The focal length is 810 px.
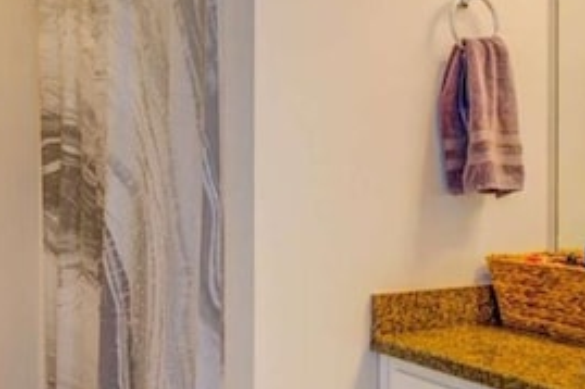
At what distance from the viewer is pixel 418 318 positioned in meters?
1.80

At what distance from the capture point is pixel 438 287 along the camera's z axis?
1849mm

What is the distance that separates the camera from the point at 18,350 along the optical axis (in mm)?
2934

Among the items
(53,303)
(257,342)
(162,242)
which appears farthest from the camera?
(53,303)

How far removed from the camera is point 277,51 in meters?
1.61

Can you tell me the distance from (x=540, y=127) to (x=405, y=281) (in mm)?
541

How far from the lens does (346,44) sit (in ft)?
5.60

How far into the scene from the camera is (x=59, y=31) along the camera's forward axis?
2709 mm

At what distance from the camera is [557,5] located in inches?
80.4

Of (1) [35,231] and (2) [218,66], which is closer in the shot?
(2) [218,66]

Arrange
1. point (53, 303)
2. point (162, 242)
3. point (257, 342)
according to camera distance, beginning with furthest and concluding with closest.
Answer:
1. point (53, 303)
2. point (162, 242)
3. point (257, 342)

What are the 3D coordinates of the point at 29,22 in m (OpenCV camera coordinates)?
(-0.97, -0.63, 2.94)

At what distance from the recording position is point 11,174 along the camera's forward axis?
2.91 meters

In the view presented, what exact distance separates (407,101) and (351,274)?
1.32 ft

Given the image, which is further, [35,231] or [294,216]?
[35,231]

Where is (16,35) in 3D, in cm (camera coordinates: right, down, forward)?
(-101, -58, 291)

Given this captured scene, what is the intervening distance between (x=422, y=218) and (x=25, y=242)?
1.70 metres

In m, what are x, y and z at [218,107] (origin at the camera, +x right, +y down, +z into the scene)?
(-0.17, -0.19, 1.81)

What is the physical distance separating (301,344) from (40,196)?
166 centimetres

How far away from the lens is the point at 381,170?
1.76 meters

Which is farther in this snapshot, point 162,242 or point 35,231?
point 35,231

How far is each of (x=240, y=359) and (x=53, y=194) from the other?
54.6 inches

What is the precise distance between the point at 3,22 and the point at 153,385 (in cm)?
156
